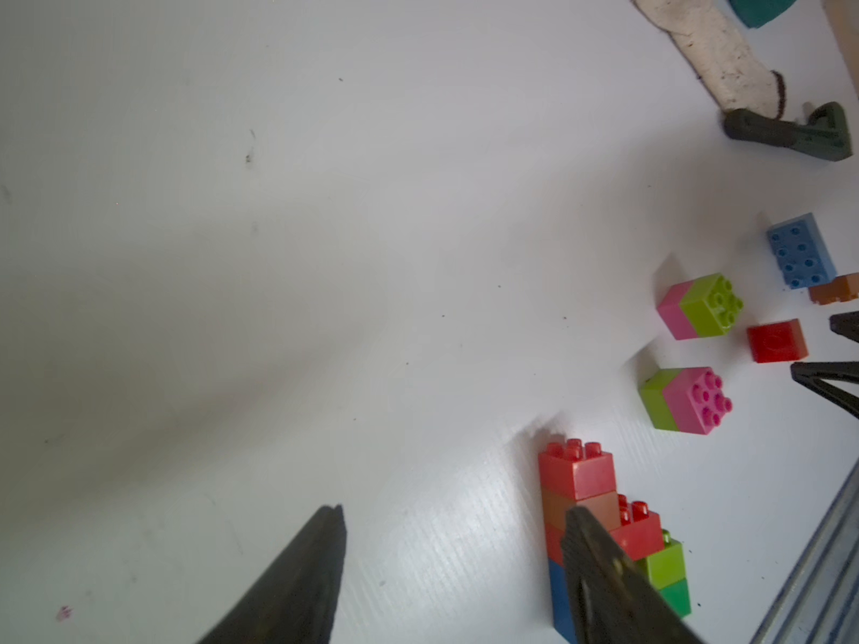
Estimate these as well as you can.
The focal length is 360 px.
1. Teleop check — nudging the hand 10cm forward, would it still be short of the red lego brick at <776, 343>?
Yes
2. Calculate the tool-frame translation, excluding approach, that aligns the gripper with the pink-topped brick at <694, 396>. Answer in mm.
Right: 158mm, down: 60mm
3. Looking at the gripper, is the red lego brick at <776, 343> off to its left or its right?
Right
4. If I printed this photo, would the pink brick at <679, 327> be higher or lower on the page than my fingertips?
Higher
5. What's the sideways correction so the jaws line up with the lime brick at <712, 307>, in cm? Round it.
Right: 18cm
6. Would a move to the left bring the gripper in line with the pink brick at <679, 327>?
No
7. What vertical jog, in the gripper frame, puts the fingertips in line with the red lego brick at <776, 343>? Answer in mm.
Down: 72mm
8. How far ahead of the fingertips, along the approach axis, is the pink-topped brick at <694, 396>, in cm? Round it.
Roughly 13cm
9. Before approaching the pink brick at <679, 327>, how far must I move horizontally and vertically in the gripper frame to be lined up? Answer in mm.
Right: 177mm, down: 44mm
